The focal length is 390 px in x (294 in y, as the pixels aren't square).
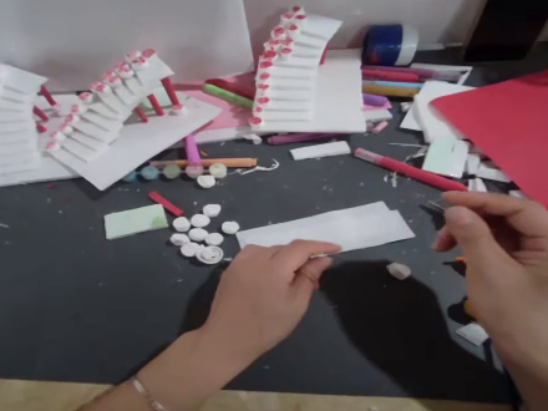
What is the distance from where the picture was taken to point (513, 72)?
52.8 cm

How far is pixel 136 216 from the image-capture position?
1.327 ft

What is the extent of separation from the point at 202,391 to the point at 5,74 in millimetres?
493

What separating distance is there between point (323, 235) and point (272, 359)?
154mm

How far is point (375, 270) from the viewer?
36.4 cm

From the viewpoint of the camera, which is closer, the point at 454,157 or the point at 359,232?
the point at 359,232

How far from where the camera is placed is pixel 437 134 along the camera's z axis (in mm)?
447

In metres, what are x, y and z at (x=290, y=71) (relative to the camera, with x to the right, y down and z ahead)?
(0.017, -0.199, 0.456)

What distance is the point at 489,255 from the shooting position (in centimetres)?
24.9

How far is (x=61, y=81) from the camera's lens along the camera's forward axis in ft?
1.631

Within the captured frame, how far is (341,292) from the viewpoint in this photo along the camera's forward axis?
0.351 metres

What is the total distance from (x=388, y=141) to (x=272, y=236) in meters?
0.202

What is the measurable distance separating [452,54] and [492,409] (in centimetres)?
51.4

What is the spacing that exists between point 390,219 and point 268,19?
360 millimetres

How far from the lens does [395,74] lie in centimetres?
51.0

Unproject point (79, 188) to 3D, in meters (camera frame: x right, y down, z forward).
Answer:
(-0.228, -0.026, 0.439)

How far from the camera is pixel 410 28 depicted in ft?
1.661

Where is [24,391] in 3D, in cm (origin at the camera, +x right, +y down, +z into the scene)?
(-21.3, 21.1, 30.8)

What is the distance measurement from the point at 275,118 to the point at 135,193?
7.61 inches
